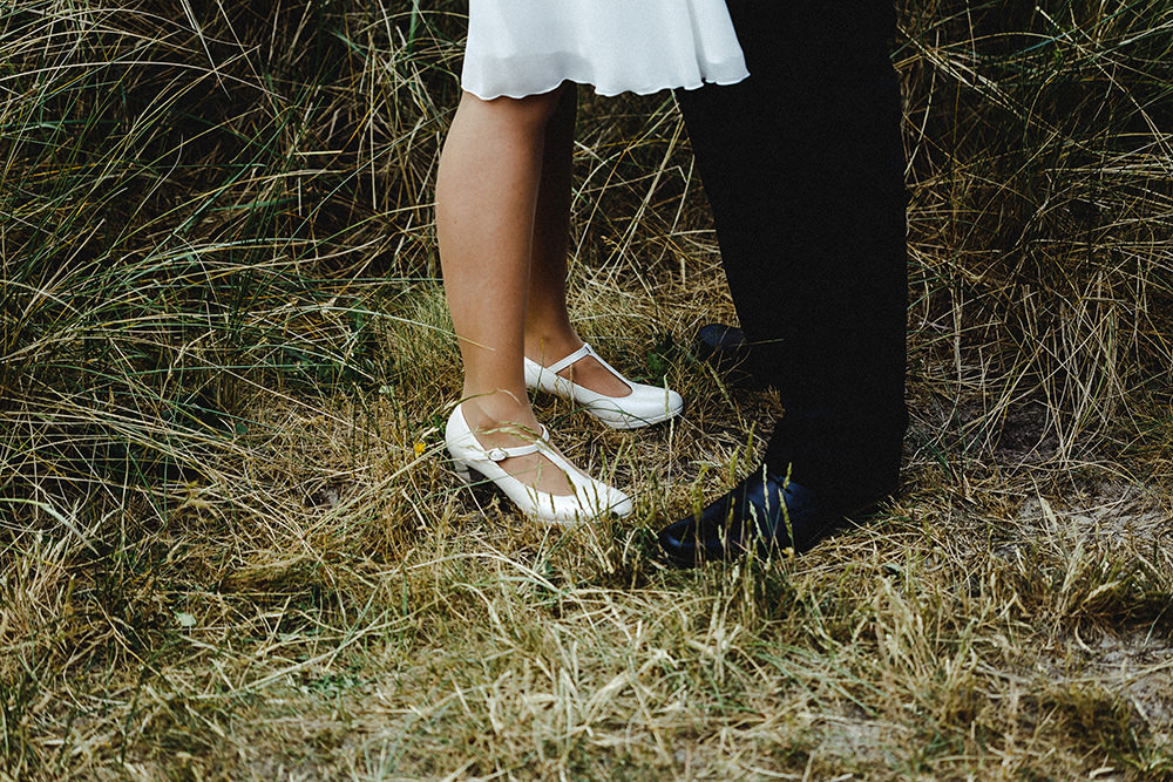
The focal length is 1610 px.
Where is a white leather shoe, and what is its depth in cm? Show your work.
Location: (524, 494)
Opposite edges: (445, 440), (623, 517)
Size in pixels = sqrt((623 - 445)^2 + (517 - 440)^2) = 194 px
Physical size: about 23.9 cm
Distance = focal length * physical size / size in pixels = 1610 * 23.9 / 194 = 198.3 cm
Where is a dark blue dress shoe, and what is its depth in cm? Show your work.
Location: (758, 521)
Opposite edges: (659, 542), (892, 493)
Size in pixels = sqrt((892 - 659)^2 + (542 - 493)^2) = 238 px
Physical size: about 28.1 cm
Distance = focal length * physical size / size in pixels = 1610 * 28.1 / 238 = 190.1 cm
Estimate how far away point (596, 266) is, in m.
2.543
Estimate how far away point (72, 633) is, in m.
1.804
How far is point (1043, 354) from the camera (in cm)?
222.4
